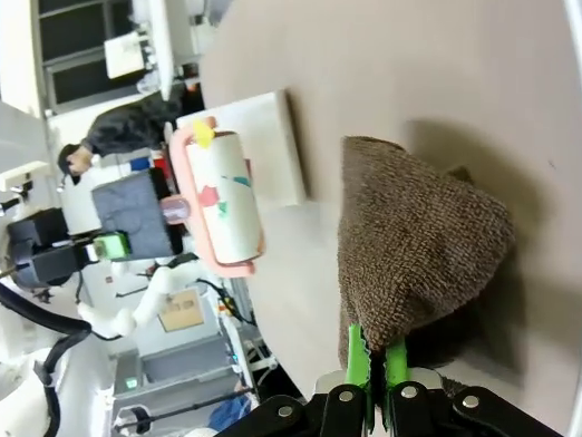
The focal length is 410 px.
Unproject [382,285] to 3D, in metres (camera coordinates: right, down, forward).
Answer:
(0.027, 0.020, 0.115)

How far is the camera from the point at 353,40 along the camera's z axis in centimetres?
22.8

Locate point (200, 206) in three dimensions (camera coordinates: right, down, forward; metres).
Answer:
(-0.070, -0.009, 0.307)

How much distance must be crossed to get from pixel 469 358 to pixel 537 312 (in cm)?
6.4

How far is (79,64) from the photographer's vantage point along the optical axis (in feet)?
16.26

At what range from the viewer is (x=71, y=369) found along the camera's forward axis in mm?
3601

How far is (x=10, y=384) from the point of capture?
235.6cm

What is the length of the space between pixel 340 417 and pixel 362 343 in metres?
0.03

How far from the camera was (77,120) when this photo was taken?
16.876ft

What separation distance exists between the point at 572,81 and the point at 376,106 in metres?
0.13

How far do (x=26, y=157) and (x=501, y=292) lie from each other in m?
5.11

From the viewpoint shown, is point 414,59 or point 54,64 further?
point 54,64

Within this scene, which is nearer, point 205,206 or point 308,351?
point 205,206

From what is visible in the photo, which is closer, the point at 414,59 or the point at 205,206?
the point at 414,59

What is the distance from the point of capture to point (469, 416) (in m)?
0.08

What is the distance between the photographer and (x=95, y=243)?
36.2cm

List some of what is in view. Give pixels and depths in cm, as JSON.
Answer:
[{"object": "cloth", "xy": [419, 235], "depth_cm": 11.2}]

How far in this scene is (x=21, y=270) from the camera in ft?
1.28
